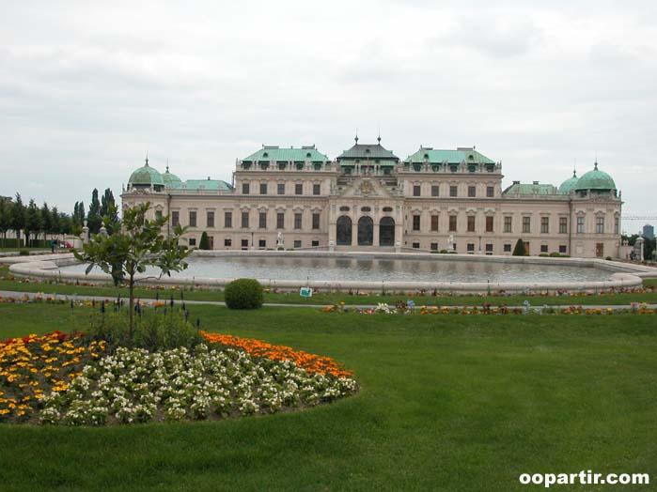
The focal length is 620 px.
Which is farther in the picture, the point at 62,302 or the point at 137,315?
the point at 62,302

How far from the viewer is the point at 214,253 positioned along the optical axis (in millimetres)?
63312

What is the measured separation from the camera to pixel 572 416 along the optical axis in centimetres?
1044

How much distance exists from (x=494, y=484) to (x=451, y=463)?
730 mm

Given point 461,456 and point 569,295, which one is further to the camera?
point 569,295

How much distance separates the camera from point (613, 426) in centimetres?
993

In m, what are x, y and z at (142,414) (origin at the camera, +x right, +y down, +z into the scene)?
(-2.82, 2.56, 9.33)

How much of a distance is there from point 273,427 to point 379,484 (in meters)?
2.01

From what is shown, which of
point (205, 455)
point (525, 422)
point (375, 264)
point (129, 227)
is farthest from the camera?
point (375, 264)

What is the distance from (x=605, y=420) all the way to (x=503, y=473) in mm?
3056

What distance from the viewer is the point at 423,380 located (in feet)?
39.9

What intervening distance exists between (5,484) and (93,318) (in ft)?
20.6

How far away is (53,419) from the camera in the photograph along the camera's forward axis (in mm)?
9023

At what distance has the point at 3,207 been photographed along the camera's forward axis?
7300 centimetres

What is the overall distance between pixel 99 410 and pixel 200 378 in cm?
208

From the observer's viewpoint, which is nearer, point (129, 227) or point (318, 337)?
point (129, 227)

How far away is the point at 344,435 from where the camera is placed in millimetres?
9320

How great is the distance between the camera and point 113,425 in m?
9.03

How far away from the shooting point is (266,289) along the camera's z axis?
27718 millimetres

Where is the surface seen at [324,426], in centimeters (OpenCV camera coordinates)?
(-6, 278, 944)

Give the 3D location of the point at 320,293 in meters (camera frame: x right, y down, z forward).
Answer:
(-0.37, 2.09, 27.08)

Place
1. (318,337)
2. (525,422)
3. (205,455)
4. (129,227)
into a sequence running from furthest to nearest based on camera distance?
(318,337)
(129,227)
(525,422)
(205,455)

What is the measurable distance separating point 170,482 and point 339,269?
126ft
